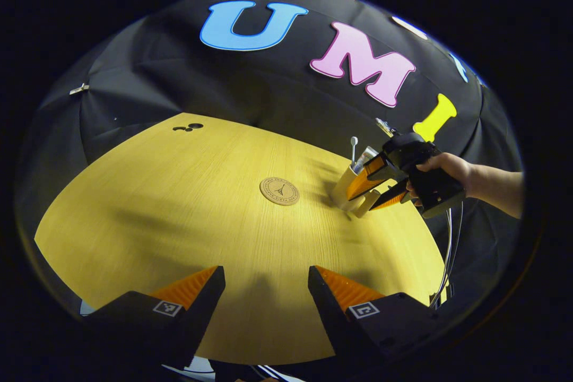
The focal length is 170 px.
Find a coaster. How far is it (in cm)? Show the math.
Position in the image: (280, 191)
Edges: (260, 184), (298, 197)
Span in pixels = sqrt((298 - 260)^2 + (197 - 184)^2) = 40 px
Actual span ≈ 8.9 cm
Depth = focal length * actual span / span in pixels = 170 * 8.9 / 40 = 37.8 cm
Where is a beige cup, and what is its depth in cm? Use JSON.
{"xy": [339, 197], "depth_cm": 38.0}
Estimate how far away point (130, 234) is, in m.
0.180
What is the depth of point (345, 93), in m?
0.441
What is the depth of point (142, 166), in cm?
28.9
